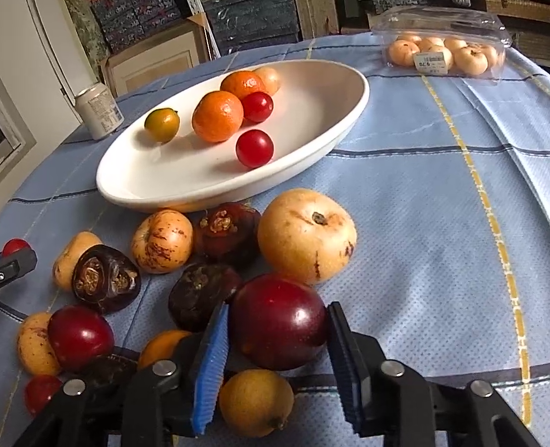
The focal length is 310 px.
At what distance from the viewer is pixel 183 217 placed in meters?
0.175

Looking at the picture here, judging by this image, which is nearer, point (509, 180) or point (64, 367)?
point (64, 367)

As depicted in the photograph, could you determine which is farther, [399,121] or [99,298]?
[399,121]

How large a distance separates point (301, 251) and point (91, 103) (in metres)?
0.449

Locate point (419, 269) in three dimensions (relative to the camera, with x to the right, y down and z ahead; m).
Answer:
(0.073, 0.023, 0.140)

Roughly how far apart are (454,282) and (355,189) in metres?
0.090

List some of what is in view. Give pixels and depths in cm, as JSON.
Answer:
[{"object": "white oval plate", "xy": [232, 195], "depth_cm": 17.5}, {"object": "dark red plum", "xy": [279, 323], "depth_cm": 10.7}]

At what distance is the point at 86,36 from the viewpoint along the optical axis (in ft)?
3.870

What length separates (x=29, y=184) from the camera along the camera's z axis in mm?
406

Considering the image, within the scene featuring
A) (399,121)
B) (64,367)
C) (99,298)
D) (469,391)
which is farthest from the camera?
(399,121)

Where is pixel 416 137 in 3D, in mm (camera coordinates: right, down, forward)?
(112, -69, 217)

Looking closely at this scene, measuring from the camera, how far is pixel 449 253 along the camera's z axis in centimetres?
14.1

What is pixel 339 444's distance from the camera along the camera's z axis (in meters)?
0.094

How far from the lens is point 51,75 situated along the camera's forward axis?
106.2 centimetres

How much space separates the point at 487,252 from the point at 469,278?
0.021m

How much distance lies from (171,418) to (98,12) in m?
1.889

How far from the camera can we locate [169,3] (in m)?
1.121

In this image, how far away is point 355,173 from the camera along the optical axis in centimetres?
20.5
